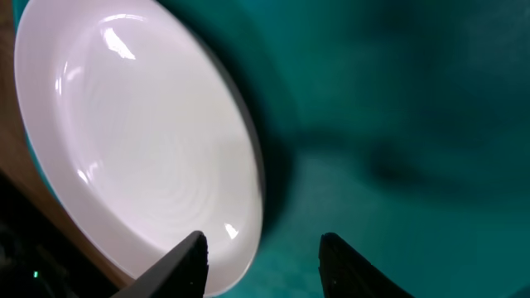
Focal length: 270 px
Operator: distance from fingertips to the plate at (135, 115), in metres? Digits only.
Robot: 0.113
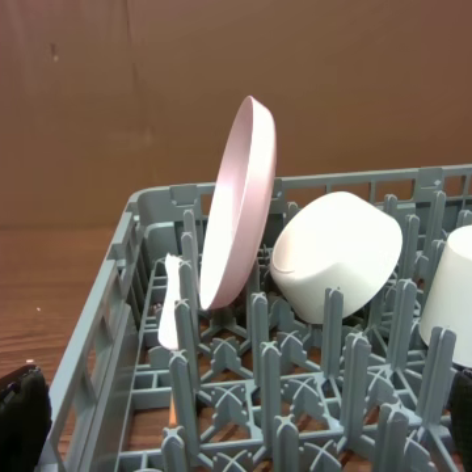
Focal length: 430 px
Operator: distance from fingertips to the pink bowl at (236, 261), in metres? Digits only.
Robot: 0.194
